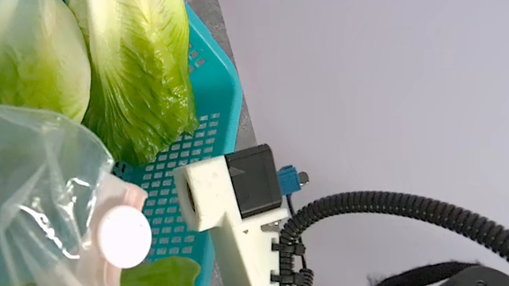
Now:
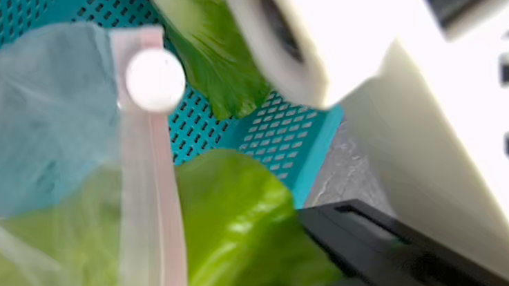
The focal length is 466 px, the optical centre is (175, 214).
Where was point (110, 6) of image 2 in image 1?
out of view
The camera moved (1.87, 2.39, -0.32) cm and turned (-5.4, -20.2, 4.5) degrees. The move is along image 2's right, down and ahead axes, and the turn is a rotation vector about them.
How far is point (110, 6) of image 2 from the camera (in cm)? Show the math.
In image 1: out of view, so can't triangulate
Depth ~ 41.2 cm
